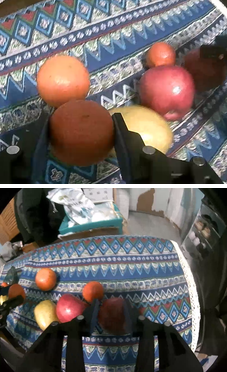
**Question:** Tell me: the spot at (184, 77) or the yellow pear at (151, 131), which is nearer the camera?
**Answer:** The yellow pear at (151, 131).

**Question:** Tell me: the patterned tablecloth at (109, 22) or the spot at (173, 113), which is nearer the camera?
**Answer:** The spot at (173, 113).

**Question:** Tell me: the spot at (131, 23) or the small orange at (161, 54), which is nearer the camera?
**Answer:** The small orange at (161, 54).

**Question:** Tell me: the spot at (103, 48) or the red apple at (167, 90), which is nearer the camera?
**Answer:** The red apple at (167, 90).

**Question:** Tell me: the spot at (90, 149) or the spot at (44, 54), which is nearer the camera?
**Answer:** The spot at (90, 149).

